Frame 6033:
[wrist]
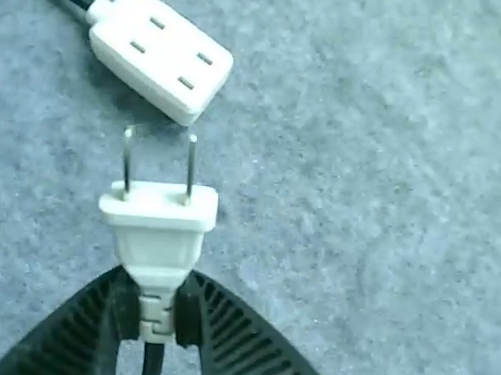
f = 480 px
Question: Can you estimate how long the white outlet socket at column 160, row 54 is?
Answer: About 0.056 m.

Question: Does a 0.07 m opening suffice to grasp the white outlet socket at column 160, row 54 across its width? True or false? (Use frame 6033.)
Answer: True.

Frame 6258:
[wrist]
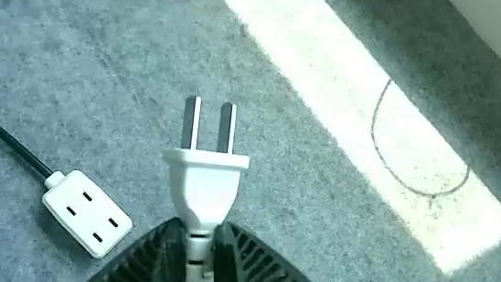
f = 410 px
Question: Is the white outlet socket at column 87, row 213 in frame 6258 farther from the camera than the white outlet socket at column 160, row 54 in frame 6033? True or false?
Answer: True.

